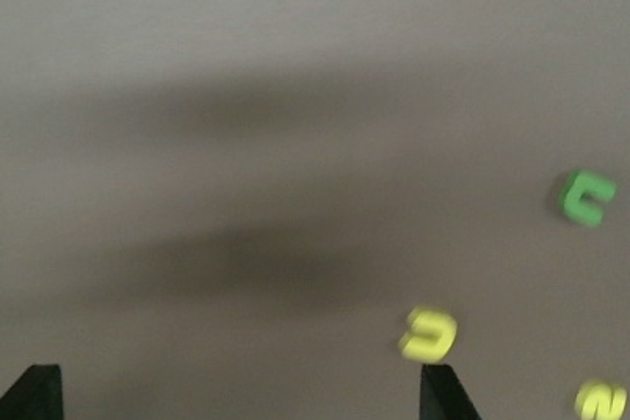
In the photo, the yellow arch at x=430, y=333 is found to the right of the gripper.
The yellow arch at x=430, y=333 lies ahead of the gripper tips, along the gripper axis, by 15.2 centimetres.
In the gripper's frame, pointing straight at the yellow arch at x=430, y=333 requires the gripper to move down.
